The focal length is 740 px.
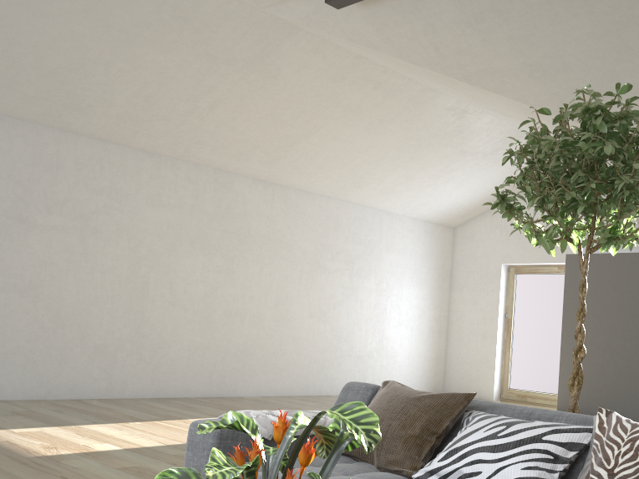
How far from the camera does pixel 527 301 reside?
11.4 meters

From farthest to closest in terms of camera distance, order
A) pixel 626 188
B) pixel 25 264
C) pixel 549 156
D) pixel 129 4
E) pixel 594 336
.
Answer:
pixel 594 336 → pixel 25 264 → pixel 129 4 → pixel 549 156 → pixel 626 188

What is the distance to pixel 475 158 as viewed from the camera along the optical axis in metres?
10.1

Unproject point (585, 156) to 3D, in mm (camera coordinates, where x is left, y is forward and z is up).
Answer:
(-1000, 2752, 312)

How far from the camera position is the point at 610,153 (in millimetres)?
2711

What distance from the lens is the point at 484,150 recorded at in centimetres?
994

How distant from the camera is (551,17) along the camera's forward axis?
5.51 meters

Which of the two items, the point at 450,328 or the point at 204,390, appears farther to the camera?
the point at 450,328

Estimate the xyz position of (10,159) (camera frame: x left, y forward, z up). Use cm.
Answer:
(302, 755, 77)

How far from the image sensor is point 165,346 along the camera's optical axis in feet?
28.2

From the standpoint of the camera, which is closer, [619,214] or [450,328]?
[619,214]

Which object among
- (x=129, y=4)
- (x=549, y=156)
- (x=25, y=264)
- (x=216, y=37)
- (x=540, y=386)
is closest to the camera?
(x=549, y=156)

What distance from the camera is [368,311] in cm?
1088

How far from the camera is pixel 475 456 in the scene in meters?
2.42

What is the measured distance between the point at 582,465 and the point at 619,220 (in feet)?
3.23

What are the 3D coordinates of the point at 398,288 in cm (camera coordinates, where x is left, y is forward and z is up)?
(-121, 1134, -75)

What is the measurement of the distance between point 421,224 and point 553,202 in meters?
8.87

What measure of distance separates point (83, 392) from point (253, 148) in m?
3.34

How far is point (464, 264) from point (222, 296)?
463cm

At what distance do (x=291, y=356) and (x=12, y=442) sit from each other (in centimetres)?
506

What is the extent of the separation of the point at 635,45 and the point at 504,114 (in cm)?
292

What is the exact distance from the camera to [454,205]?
11.5 metres

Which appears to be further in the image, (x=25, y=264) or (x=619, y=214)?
(x=25, y=264)
